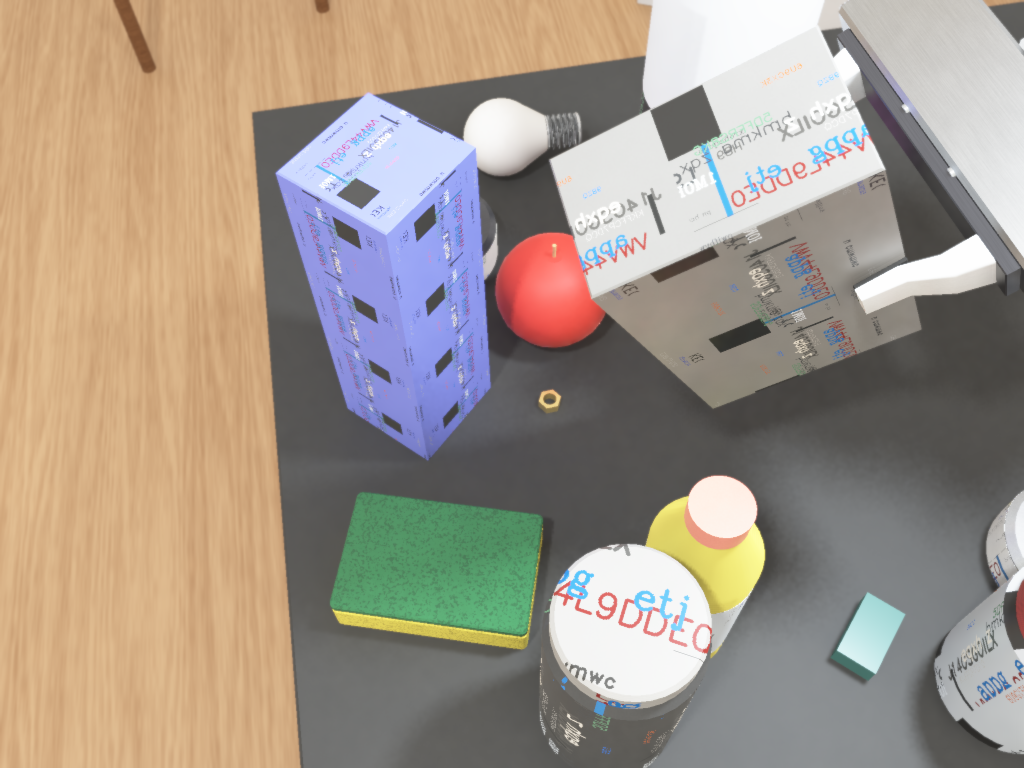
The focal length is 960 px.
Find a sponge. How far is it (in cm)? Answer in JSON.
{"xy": [439, 570], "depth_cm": 53.8}
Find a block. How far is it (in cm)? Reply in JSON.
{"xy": [867, 636], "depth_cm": 53.0}
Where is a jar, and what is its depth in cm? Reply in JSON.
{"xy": [621, 656], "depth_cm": 38.6}
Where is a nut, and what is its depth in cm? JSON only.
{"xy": [549, 395], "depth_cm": 62.8}
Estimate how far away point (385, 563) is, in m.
0.540
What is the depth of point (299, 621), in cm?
55.3
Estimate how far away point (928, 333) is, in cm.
65.5
